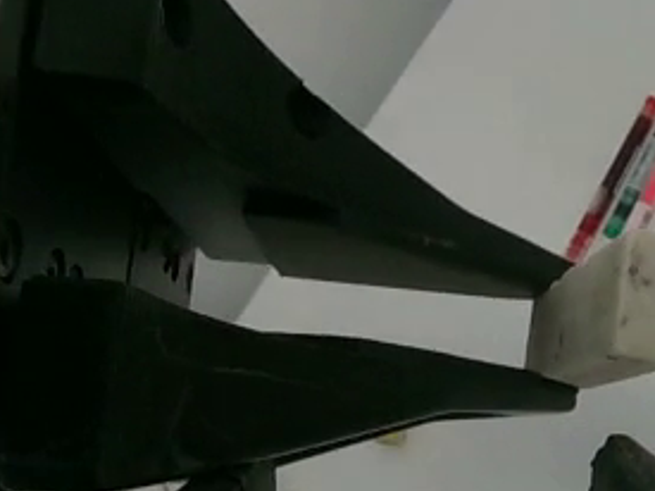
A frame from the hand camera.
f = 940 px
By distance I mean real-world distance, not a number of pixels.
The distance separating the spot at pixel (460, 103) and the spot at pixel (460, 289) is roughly 473 millimetres.
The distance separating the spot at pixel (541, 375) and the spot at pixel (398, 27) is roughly 669 millimetres.
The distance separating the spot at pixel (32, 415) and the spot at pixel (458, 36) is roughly 615 millimetres.
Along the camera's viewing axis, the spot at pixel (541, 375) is 175 millimetres out.
